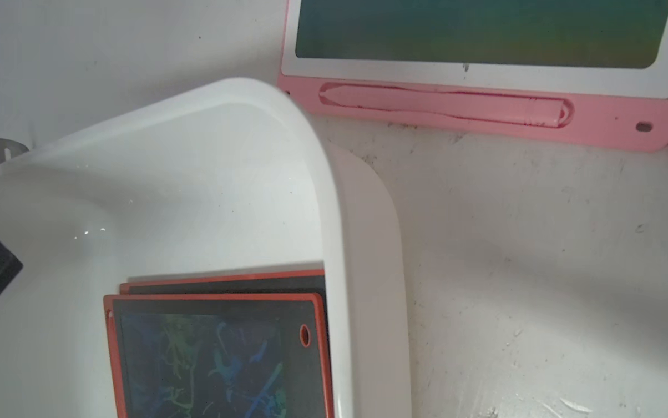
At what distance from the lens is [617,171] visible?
0.127 m

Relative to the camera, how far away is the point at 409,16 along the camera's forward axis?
180 mm

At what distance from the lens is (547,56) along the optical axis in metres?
0.144

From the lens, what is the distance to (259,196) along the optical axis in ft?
0.716

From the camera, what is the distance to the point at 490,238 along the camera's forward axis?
0.497ft

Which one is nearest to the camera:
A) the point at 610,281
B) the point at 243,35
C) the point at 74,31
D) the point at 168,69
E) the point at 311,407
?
the point at 610,281

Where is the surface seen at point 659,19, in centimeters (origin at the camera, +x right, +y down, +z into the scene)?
(11.0, -5.9, 12.3)

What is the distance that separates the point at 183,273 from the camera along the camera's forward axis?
261mm

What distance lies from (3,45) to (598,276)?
0.610m

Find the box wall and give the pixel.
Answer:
[375, 381]

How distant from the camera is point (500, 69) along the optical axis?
15.3cm

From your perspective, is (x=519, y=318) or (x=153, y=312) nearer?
(x=519, y=318)

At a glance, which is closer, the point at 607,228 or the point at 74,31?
the point at 607,228

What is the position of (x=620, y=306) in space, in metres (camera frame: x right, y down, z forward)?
(0.105, 0.033, 0.122)

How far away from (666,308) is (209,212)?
233mm

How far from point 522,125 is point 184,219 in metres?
0.210

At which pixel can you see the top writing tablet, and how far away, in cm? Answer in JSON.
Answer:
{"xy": [206, 381], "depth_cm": 22.8}

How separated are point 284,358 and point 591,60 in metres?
0.182

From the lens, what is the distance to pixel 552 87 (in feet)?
0.463
